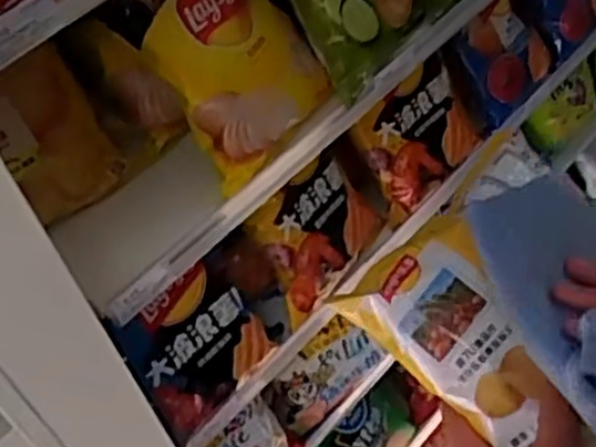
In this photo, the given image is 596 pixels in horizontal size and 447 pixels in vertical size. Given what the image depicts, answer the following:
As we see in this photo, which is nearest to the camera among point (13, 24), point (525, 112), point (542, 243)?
point (13, 24)

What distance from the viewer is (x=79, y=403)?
0.546 metres

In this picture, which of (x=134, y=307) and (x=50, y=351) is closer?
(x=50, y=351)

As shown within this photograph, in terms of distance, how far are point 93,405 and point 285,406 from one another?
403mm

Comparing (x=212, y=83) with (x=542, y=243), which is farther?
(x=212, y=83)

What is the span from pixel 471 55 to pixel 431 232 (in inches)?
16.59

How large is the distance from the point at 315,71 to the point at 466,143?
29.6 centimetres

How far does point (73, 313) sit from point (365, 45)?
0.309 m

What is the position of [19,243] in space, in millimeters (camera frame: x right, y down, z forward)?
(-146, 10, 432)

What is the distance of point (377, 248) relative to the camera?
87.0 cm

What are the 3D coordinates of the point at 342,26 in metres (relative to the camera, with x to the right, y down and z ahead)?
(0.035, -0.155, 0.623)

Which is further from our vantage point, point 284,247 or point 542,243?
point 284,247

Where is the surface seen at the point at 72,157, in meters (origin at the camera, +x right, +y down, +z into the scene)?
(-0.171, -0.051, 0.618)

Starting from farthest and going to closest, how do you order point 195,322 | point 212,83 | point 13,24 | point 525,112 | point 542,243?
point 525,112, point 195,322, point 212,83, point 542,243, point 13,24

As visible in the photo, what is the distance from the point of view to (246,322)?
73.3cm

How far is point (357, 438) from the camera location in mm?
1019

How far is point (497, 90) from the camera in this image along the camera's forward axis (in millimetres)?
900

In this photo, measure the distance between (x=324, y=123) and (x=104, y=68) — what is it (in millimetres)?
186

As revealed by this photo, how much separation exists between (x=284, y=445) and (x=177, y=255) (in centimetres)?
36.4

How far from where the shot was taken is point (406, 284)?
0.484 meters

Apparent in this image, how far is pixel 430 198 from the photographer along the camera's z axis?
0.853 metres

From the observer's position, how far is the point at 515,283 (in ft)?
1.526

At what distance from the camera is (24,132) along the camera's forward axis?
0.585m
